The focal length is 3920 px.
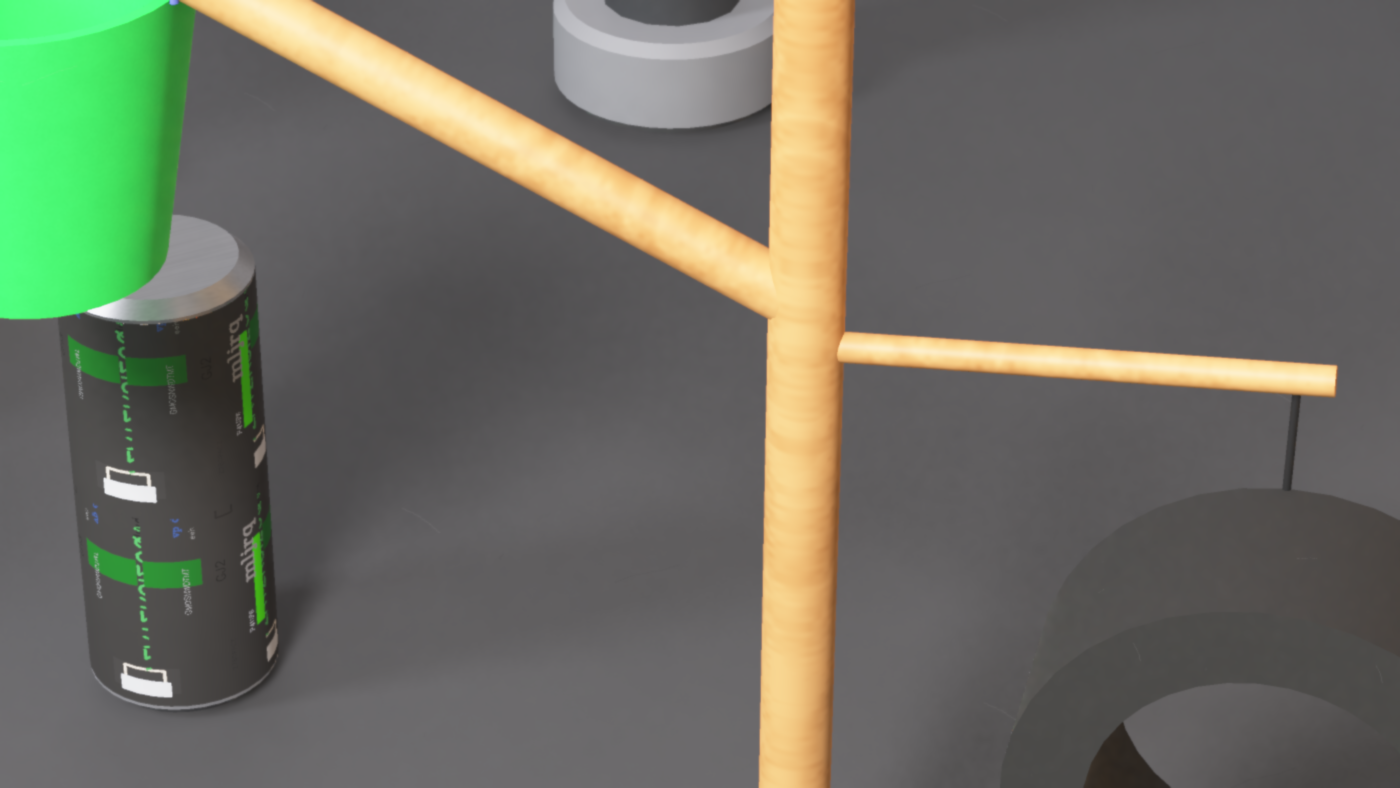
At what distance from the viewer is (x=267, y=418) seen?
4.008 ft

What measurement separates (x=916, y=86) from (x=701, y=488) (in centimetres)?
27.3

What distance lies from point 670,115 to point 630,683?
321 millimetres

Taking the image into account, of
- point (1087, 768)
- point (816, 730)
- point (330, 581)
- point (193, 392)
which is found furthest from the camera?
point (330, 581)

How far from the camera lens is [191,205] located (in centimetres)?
133.5

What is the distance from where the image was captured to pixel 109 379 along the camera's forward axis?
103.2cm

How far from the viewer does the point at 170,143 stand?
2.890ft

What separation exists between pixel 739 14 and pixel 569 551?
0.949ft

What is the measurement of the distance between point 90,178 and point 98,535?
221 mm

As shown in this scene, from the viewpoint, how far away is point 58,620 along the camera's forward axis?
3.707ft

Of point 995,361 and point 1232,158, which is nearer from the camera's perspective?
point 995,361

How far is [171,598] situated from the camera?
42.03 inches

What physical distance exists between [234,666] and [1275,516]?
0.353 meters

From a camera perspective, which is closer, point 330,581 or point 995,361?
point 995,361

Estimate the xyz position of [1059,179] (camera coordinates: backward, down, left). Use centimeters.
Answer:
(-135.4, -7.4, -12.4)

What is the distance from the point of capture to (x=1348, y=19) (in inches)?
57.43

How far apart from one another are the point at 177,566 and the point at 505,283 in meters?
0.257

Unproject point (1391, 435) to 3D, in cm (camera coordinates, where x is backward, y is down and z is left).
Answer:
(-121.8, 1.3, -21.5)

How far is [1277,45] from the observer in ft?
4.726

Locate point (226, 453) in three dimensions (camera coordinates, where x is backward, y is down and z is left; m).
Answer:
(-1.051, 0.016, 0.127)

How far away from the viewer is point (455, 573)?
1.151 m

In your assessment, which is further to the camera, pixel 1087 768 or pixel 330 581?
pixel 330 581

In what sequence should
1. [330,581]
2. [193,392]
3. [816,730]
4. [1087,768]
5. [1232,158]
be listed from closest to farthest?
[1087,768]
[816,730]
[193,392]
[330,581]
[1232,158]
